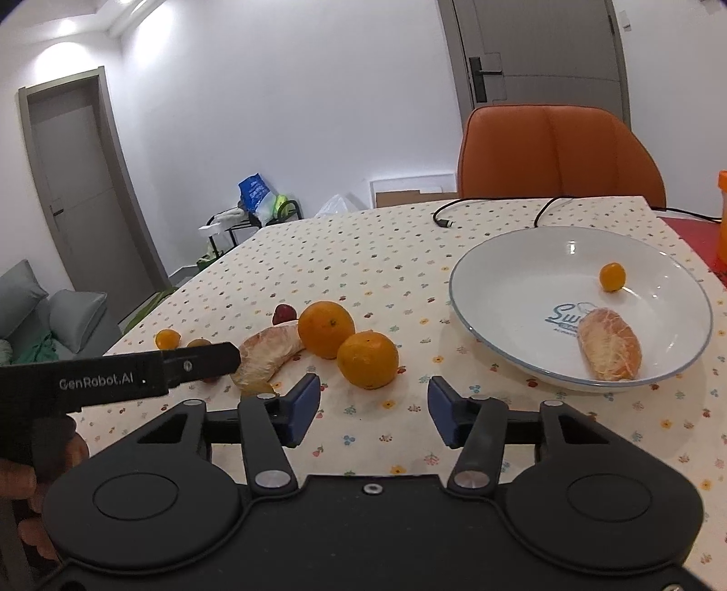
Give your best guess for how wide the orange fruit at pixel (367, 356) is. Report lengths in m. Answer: 0.039
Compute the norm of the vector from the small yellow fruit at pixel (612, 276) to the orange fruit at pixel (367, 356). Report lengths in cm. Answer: 21.2
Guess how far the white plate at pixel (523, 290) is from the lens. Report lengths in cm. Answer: 27.1
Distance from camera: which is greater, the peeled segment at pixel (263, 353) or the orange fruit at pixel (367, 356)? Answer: peeled segment
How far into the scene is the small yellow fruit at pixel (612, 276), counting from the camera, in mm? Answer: 232
